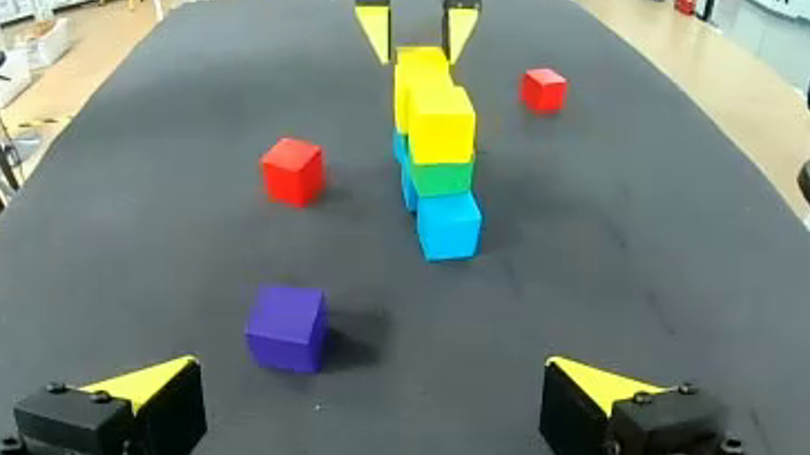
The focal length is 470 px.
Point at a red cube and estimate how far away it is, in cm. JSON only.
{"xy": [291, 170], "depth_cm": 28.8}
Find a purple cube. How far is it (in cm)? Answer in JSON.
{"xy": [288, 324], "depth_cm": 20.0}
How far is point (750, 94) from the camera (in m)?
2.31
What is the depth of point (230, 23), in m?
0.60
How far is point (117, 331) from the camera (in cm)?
22.3
